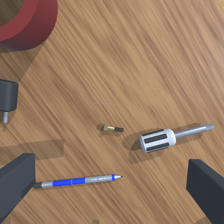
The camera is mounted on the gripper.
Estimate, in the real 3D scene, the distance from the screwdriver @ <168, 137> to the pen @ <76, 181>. 0.136 m
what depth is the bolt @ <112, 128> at 0.214 m
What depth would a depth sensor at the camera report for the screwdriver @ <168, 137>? 0.200 m
